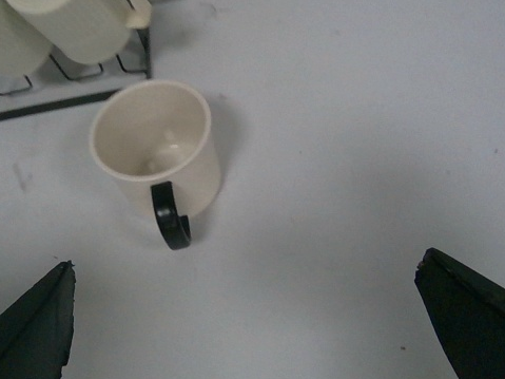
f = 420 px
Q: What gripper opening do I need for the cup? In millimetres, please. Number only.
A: 117
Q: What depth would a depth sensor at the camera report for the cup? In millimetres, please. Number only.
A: 405
